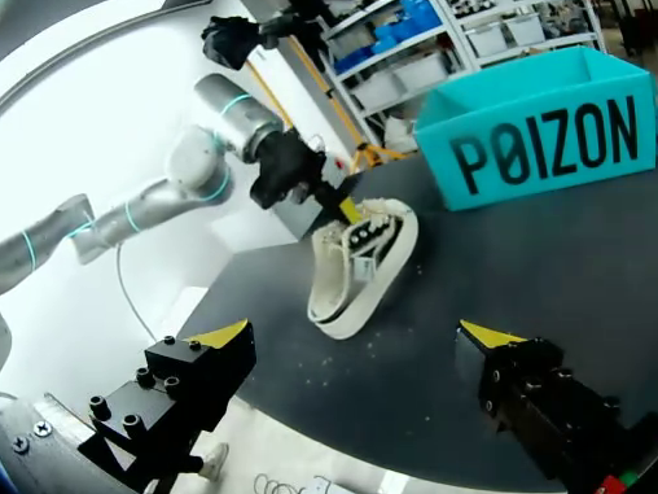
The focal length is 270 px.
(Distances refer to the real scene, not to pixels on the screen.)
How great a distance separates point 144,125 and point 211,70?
719 mm

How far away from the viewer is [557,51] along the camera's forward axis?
11.88 inches

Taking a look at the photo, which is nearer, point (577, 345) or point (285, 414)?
point (577, 345)

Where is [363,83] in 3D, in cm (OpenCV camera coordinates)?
(28.0, -145.9, 213.1)

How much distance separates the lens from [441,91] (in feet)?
1.70

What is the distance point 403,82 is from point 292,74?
970 mm

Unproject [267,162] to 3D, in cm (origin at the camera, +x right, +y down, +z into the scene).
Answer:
(-9.2, -12.2, 38.3)

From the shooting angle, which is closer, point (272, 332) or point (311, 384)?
point (311, 384)

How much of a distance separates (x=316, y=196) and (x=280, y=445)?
4.098 ft

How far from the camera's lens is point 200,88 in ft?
1.27

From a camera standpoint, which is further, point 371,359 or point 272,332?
point 272,332

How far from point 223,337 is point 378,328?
0.28 meters

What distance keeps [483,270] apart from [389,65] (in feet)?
7.69

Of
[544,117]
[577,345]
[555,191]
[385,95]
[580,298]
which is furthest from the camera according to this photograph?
[385,95]

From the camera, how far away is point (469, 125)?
30.8 cm

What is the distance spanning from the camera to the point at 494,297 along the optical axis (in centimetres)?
27.2

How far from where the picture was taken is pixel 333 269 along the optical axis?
1.315 ft

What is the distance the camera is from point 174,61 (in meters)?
1.47

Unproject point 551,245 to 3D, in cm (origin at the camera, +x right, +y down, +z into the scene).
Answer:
(27.3, 0.3, 25.7)

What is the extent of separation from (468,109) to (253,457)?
1684 millimetres

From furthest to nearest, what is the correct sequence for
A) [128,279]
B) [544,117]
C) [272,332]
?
[128,279] > [272,332] > [544,117]

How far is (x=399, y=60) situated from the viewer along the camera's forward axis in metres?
1.90

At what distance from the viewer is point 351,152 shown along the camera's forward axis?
249.0cm
